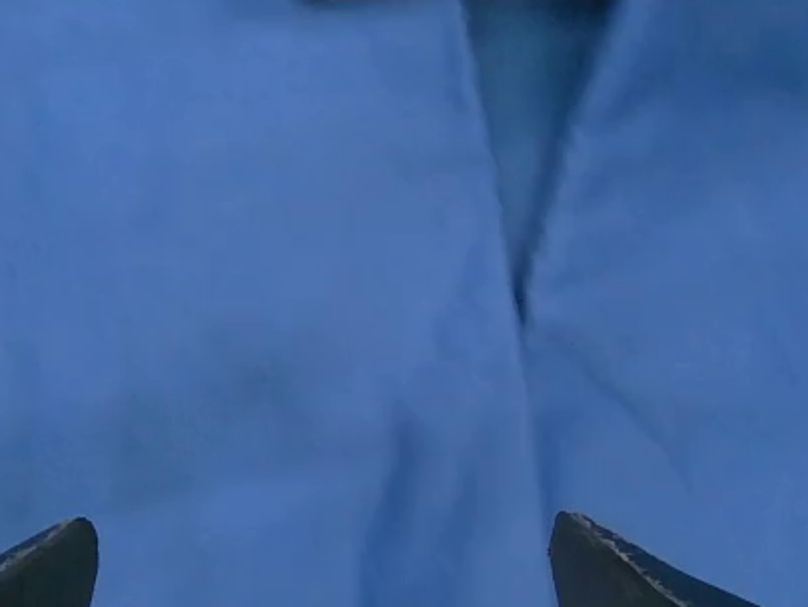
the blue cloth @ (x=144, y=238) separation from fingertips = 0.159 metres
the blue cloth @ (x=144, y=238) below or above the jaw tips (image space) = above
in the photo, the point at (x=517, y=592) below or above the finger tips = below
